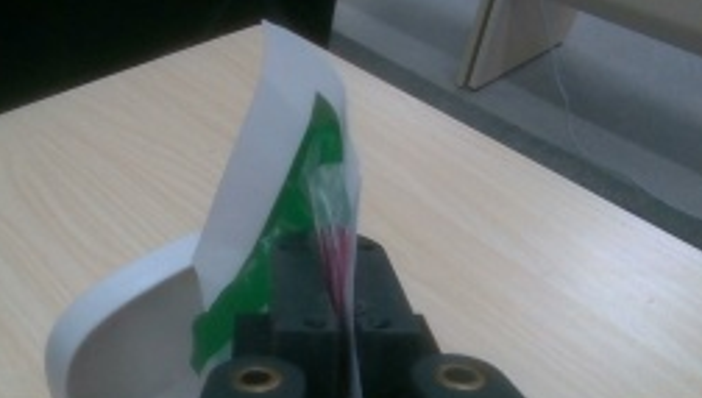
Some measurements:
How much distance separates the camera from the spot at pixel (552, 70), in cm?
That's 206.9cm.

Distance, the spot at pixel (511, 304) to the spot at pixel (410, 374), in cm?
The distance is about 35.3cm.

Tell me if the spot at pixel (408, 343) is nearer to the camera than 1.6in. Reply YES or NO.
NO

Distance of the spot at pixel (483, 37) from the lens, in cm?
It's roughly 177.6cm from the lens.

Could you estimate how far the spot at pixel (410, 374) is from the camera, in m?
Somewhere near 0.071m.

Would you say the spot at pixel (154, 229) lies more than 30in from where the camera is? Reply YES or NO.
NO

